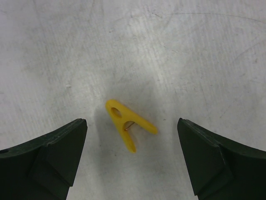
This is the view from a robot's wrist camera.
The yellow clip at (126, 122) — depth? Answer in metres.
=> About 0.170 metres.
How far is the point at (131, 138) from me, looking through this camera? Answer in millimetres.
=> About 175 millimetres.
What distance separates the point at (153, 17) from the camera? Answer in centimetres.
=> About 16.1 centimetres.
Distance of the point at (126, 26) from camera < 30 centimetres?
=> Yep.
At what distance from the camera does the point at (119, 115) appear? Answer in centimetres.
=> About 16.6 centimetres.
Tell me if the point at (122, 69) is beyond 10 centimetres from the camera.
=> Yep.
